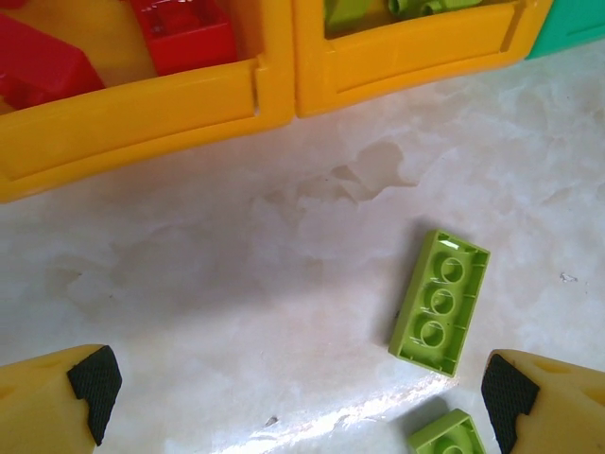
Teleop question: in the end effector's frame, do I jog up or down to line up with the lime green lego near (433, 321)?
The gripper should go down.

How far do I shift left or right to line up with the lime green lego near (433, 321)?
Estimate: 6 centimetres right.

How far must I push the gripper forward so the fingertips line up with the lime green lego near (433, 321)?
7 centimetres in the pointing direction.

